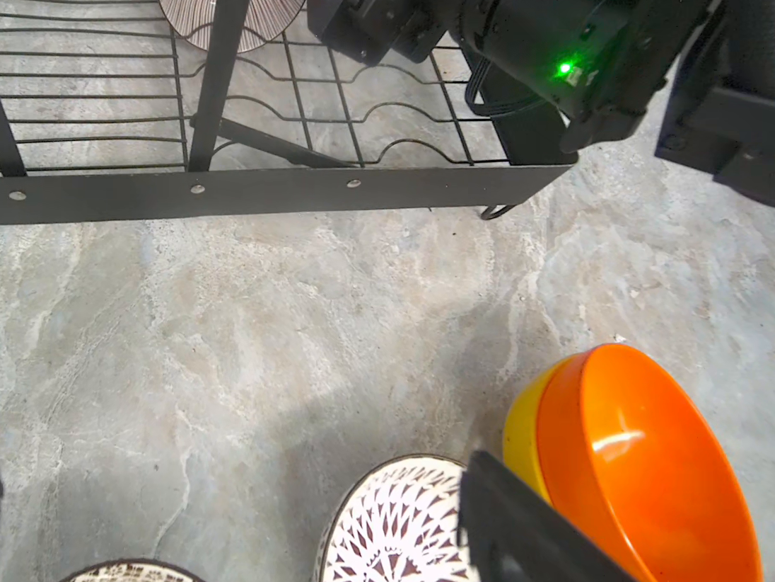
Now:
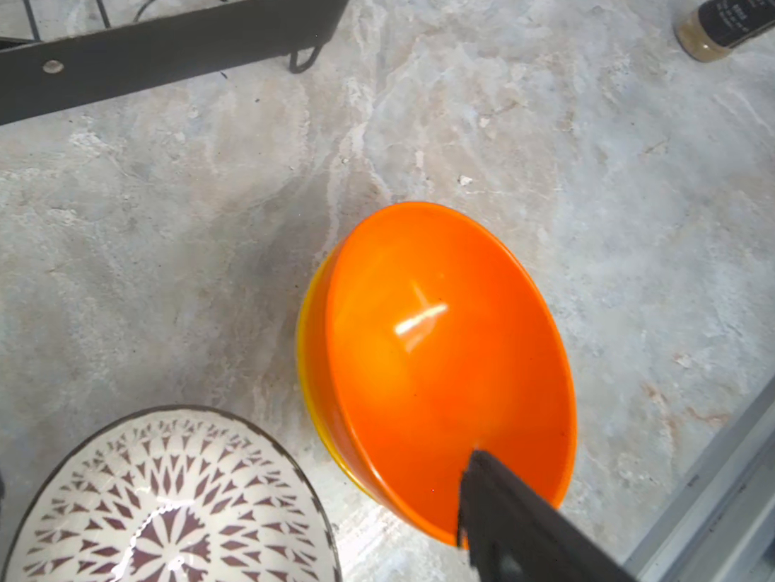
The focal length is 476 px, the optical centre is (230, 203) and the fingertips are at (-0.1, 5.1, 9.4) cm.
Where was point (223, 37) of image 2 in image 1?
[466, 189]
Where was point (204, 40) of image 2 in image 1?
[454, 188]
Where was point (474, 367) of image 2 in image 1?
[662, 492]
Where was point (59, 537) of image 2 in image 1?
[329, 546]
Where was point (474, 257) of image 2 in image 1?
[668, 402]
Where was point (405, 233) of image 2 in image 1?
[617, 367]
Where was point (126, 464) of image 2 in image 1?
[373, 501]
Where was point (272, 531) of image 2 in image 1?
out of view
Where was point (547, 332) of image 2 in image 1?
[729, 483]
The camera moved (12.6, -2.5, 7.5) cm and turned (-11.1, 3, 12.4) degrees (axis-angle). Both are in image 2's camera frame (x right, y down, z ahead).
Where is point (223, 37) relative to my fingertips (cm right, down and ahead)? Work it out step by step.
In image 1: (466, 189)
Lens distortion: small
With the camera's turn undone = (466, 189) rotated by (11.1, -3, -12.4) degrees = (425, 48)
Shift in x = 425 - 223 = 202 px
Pixels from centre = 425 - 230 = 195 px
Depth = (focal length * move right - pixels from centre * move ahead) / shift = (476 * 12.6 - 195 * 7.5) / 202 = (5997.6 - 1462.5) / 202 = 4535.1 / 202 = 22.5 cm
Right of the camera ≈ -0.3 cm
Down from the camera ≈ -7.3 cm
Offset = (right, down, depth) - fingertips = (-0.3, -7.3, 22.5) - (-0.1, 5.1, 9.4) = (-0.2, -12.4, 13.1) cm
Between the fingers? no
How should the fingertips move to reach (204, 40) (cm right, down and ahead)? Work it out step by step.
In image 1: (454, 188)
Lens distortion: small
With the camera's turn undone = (454, 188) rotated by (11.1, -3, -12.4) degrees = (413, 50)
Shift in x = 413 - 204 = 209 px
Pixels from centre = 413 - 230 = 183 px
Depth = (focal length * move right - pixels from centre * move ahead) / shift = (476 * 12.6 - 183 * 7.5) / 209 = (5997.6 - 1372.5) / 209 = 4625.1 / 209 = 22.1 cm
Right of the camera ≈ -1.2 cm
Down from the camera ≈ -7.1 cm
Offset = (right, down, depth) - fingertips = (-1.2, -7.1, 22.1) - (-0.1, 5.1, 9.4) = (-1.1, -12.2, 12.7) cm
Between the fingers? no
